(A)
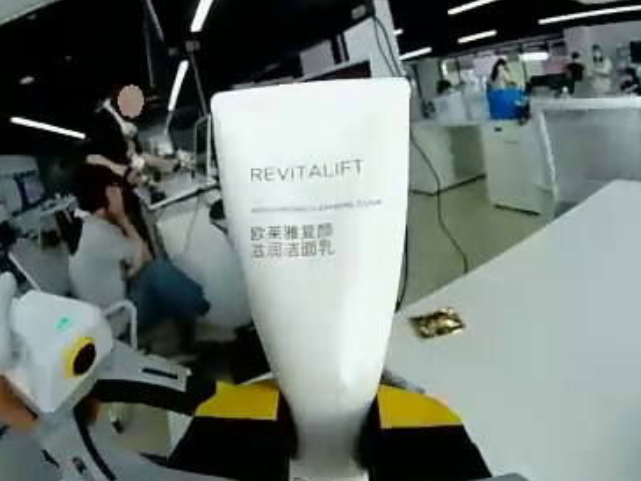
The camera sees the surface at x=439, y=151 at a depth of 356.5 cm.
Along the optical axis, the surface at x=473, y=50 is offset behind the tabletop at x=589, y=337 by 451.2 cm.
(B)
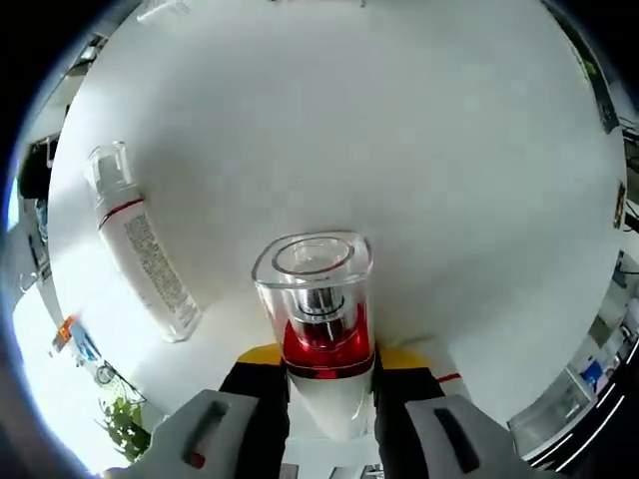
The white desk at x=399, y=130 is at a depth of 6.9 cm.
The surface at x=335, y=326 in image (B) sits 7.3 cm from the camera.
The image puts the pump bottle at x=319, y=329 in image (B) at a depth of 7.2 cm.
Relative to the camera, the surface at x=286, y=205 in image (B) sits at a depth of 8.4 cm.
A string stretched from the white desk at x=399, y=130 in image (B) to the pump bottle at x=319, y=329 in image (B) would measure 8.1 cm.
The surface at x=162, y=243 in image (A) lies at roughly 163.8 cm from the camera.
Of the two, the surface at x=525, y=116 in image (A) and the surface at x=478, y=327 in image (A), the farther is the surface at x=525, y=116 in image (A).
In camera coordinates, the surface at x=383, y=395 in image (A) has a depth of 9.8 cm.
